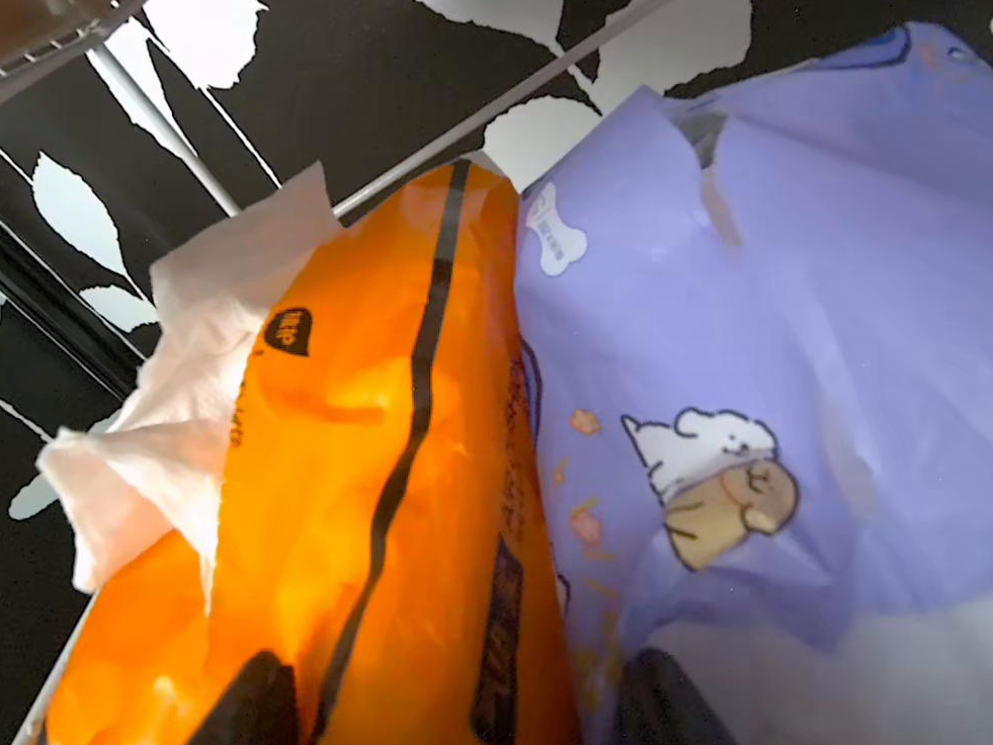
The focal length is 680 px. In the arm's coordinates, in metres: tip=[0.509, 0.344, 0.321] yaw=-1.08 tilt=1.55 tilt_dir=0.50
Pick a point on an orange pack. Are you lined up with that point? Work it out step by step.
Orange pack: pixel (367, 685)
Spot straight below the gripper: (453, 675)
Offset right in the picture ≈ 0.003 m
Offset up in the picture ≈ -0.014 m
Picture right, in the arm's axes = (cos(yaw), sin(yaw)) = (cos(-1.08), sin(-1.08)) = (0.471, -0.882)
Picture up, in the arm's axes = (-sin(yaw), cos(yaw)) = (0.882, 0.471)
Move = offset right × picture right + offset up × picture up = 0.003 × (0.471, -0.882) + (-0.014) × (0.882, 0.471) = (-0.011, -0.009) m
Goal = tip + move = (0.509, 0.344) + (-0.011, -0.009) = (0.498, 0.335) m
Distance to move = √((-0.011)² + (-0.009)²) = 0.014 m
Lined up (within 0.02 m)? 0.014 < 0.02, so yes
